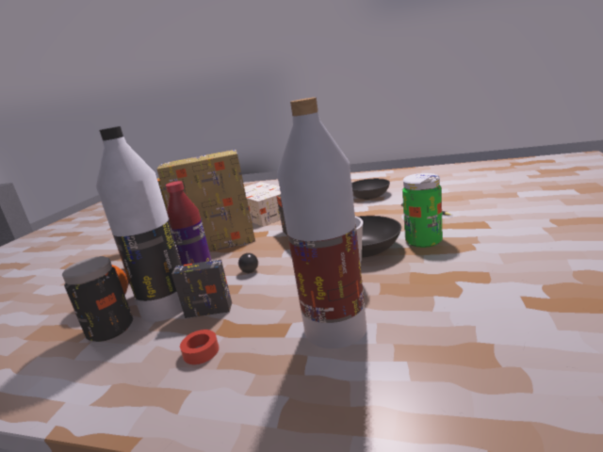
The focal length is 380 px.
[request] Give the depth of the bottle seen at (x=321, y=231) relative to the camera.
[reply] 442 mm
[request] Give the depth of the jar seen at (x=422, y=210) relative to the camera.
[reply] 703 mm
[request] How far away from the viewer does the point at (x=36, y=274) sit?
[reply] 903 mm
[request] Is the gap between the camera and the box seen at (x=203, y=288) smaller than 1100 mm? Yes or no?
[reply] yes
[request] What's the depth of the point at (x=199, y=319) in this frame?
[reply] 613 mm
